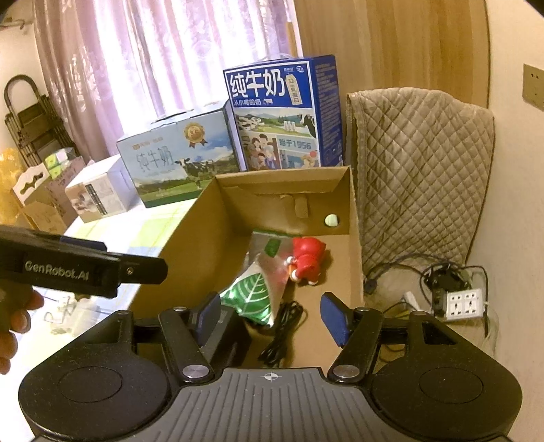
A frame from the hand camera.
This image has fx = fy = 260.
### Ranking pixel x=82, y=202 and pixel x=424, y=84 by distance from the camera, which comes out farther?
pixel x=82, y=202

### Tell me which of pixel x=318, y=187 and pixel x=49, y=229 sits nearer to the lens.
Pixel x=318, y=187 is in front.

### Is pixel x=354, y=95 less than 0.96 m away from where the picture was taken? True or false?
True.

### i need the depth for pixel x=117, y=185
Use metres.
Estimated at 0.604 m.

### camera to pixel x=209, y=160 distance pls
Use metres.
0.554 m.

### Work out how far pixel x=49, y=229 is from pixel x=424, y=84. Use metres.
Roughly 1.761 m.

